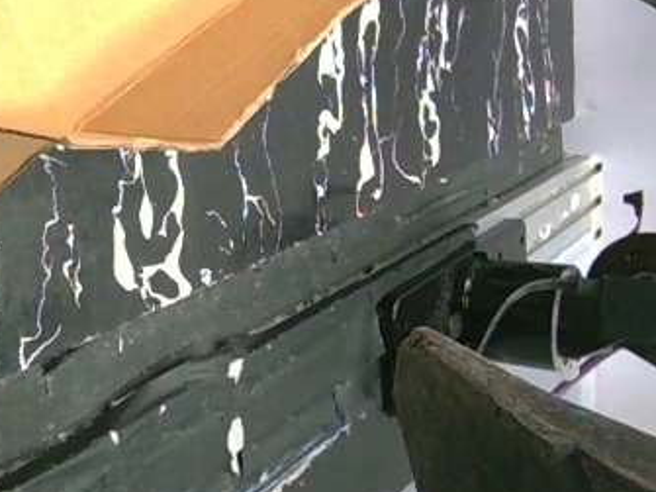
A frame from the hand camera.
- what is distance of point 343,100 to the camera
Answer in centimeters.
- 41.4 cm
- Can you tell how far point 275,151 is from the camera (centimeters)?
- 36.6 cm
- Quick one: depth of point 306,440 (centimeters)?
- 41.0 cm
